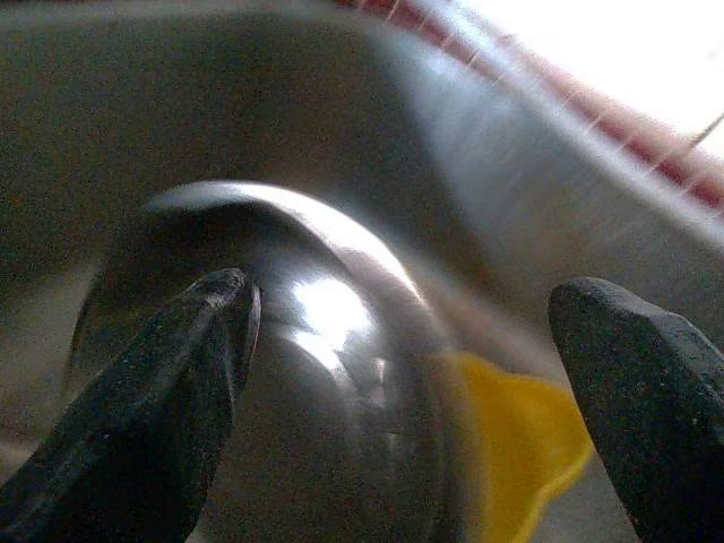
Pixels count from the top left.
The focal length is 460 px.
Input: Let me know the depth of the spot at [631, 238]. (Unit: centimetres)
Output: Approximately 23.9 cm.
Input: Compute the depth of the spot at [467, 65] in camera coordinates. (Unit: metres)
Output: Roughly 0.263 m.
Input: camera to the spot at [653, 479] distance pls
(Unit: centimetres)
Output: Approximately 6.5 cm.
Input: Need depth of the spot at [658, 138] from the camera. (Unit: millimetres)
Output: It's about 287 mm away.
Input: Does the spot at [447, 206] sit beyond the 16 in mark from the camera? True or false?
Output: False
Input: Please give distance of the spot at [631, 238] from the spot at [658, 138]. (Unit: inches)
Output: Straight line: 3.8 in.
